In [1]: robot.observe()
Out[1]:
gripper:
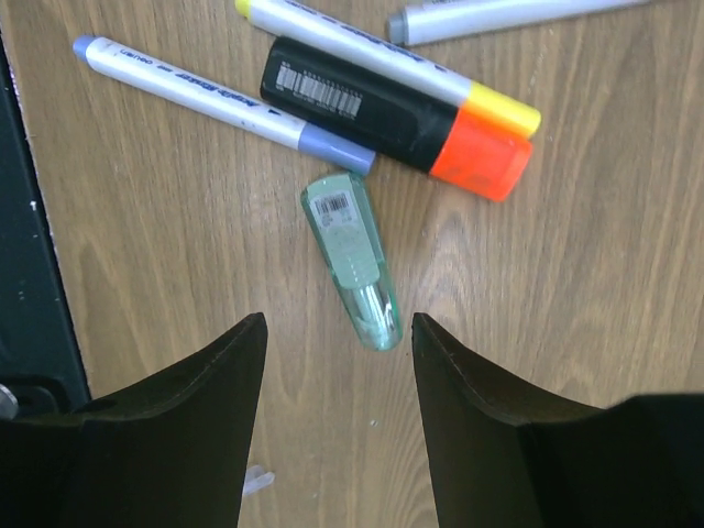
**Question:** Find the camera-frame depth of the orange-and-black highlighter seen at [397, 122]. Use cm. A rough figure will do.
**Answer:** 16 cm

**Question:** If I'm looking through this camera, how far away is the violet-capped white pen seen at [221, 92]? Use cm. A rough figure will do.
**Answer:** 17 cm

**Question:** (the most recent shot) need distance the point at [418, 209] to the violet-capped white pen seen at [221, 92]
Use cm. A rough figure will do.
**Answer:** 9 cm

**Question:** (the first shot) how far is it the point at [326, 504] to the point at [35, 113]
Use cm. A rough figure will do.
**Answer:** 25 cm

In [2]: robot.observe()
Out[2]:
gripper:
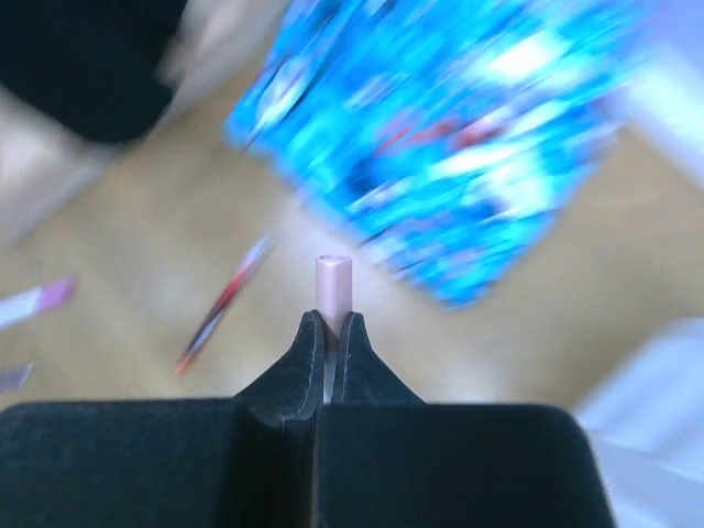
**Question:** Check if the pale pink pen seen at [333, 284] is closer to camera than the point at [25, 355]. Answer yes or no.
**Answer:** Yes

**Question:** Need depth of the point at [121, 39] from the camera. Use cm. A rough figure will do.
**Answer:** 28 cm

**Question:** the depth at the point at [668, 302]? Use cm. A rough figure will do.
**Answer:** 36 cm

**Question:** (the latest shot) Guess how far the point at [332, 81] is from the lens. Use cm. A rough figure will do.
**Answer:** 39 cm

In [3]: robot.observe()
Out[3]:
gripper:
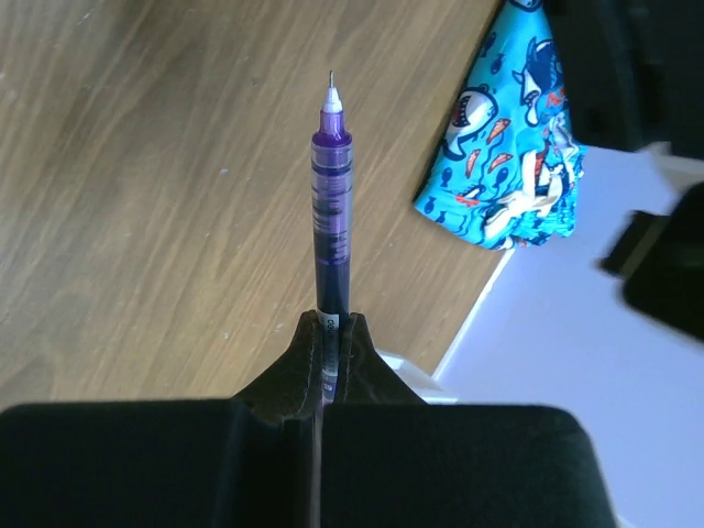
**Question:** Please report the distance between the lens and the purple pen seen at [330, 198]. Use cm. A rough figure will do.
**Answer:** 10 cm

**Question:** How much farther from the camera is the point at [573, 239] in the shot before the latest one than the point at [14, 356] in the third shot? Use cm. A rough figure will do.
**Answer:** 19 cm

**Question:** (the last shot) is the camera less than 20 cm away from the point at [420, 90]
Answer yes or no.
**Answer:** No

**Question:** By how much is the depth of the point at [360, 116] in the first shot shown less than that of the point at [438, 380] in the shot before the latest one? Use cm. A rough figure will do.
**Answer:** 21 cm

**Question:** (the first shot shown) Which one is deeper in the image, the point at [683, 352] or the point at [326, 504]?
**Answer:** The point at [326, 504]

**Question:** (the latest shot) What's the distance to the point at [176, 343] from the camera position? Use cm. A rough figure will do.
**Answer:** 24 cm

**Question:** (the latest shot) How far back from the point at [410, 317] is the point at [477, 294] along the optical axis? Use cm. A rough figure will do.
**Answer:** 10 cm

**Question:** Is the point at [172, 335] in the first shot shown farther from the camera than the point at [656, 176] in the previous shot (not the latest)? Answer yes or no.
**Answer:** No

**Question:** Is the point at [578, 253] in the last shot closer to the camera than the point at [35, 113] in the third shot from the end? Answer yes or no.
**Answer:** No

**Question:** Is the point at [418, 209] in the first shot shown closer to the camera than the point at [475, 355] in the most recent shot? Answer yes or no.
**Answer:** Yes

